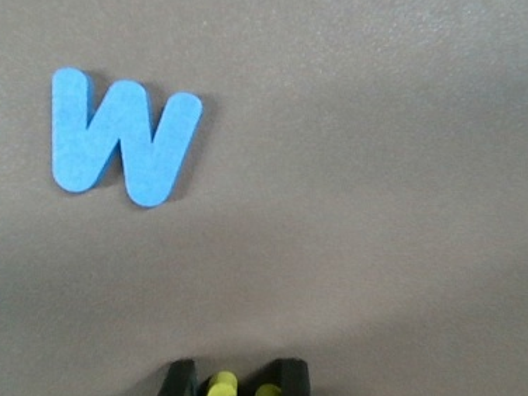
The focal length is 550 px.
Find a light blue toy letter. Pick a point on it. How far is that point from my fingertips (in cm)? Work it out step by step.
Where the fingertips would meet: at (238, 388), depth ≈ 16.4 cm
Light blue toy letter: at (84, 138), depth ≈ 14.1 cm
Forward = object depth - fingertip depth = 14.1 - 16.4 = -2.3 cm
Right of the fingertips ≈ -3.8 cm
Down from the fingertips ≈ -7.3 cm
Total distance = √(forward² + right² + down²) = √((-2.3)² + (-3.8)² + (-7.3)²) = 8.5 cm
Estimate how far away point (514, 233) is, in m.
0.159
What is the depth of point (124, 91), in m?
0.139
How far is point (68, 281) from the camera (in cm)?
15.2
